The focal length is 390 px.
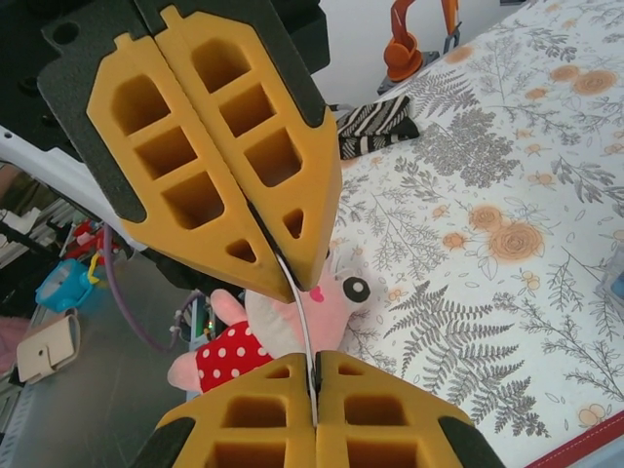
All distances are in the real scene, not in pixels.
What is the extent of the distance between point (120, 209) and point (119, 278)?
724mm

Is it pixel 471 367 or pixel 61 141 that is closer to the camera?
pixel 61 141

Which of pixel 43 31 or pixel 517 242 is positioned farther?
pixel 517 242

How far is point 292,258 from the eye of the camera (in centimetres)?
8.5

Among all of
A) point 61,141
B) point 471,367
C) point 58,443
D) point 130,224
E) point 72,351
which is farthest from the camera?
point 72,351

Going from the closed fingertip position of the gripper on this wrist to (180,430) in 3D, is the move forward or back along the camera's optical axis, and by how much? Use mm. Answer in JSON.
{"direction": "back", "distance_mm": 34}

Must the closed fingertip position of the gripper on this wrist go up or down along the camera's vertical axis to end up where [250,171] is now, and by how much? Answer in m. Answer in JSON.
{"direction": "up", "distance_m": 0.048}

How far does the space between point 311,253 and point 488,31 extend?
650 mm

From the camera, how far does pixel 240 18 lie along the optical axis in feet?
0.27

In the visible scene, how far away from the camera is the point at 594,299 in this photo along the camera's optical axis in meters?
0.29

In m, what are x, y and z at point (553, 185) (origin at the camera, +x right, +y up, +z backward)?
(0.233, 0.046, -0.370)

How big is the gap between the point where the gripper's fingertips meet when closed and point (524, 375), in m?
0.26

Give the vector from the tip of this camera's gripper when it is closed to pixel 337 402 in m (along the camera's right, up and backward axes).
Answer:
(0.004, 0.004, 0.026)

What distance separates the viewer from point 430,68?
1.993ft

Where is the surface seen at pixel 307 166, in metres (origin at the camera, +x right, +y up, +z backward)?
(-0.001, 0.015, -0.084)

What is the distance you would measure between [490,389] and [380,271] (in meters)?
0.16

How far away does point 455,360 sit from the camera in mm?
319

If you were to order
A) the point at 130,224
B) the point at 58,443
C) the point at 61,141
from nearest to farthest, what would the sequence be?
the point at 130,224, the point at 61,141, the point at 58,443

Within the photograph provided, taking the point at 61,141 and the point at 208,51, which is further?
the point at 61,141

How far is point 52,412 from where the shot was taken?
0.57 m

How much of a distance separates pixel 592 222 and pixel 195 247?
36.3 centimetres

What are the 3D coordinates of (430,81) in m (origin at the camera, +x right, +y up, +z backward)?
(0.180, 0.233, -0.587)

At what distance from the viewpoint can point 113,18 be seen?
8.2 cm

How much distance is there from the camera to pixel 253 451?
0.192ft

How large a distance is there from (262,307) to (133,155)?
287 millimetres

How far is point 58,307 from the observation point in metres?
0.74

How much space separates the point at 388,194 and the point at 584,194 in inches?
8.08
